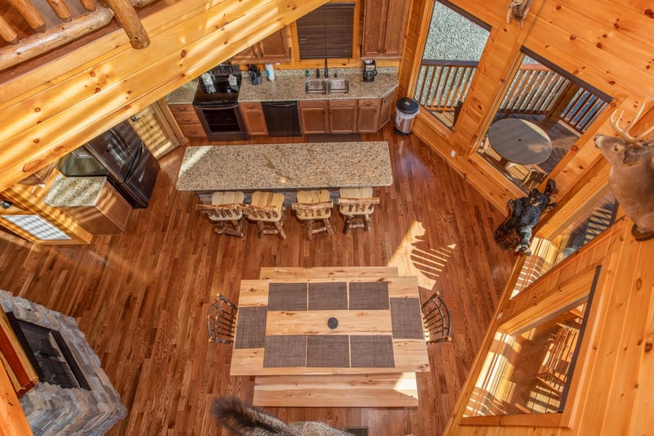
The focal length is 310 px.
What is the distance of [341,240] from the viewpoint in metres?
4.74

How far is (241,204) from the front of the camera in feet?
13.6

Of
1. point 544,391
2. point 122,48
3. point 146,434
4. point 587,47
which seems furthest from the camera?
point 146,434

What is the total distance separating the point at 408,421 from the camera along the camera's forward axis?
3488mm

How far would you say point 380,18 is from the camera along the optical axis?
4.54 metres

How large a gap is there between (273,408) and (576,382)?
117 inches

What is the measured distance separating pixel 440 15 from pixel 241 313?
8154mm

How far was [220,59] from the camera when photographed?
2.80m

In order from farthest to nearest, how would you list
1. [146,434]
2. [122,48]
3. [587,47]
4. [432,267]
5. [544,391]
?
[432,267] → [146,434] → [587,47] → [544,391] → [122,48]

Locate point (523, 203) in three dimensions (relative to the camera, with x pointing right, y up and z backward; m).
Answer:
(2.30, 0.17, -3.68)

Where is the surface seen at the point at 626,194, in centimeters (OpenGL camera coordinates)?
(166, 13, -175)

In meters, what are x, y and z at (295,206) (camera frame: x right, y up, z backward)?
(-0.41, 0.15, -4.07)

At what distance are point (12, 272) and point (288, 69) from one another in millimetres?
5202

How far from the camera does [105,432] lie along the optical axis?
349 cm

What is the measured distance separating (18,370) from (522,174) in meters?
6.26

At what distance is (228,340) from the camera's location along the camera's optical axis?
3234 millimetres

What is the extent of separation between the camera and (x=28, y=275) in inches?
179

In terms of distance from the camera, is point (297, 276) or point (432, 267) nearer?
point (297, 276)

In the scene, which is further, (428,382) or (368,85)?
(368,85)

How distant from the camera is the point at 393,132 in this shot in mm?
5820

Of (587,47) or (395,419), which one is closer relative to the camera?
(587,47)

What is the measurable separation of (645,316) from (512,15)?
3321 mm

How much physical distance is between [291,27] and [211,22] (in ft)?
9.00
